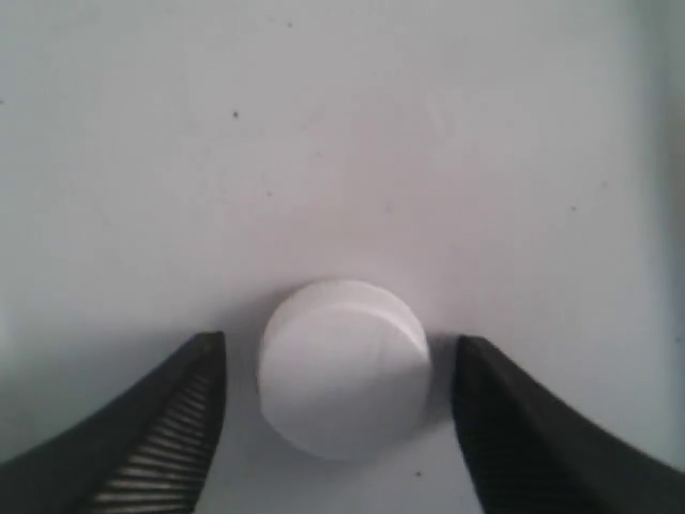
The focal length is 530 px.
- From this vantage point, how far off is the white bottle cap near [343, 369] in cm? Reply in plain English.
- Maybe 10.8 centimeters.
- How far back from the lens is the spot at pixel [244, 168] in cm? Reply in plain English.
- About 11.9 centimeters.
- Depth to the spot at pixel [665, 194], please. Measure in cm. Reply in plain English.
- Around 11.4 centimeters.
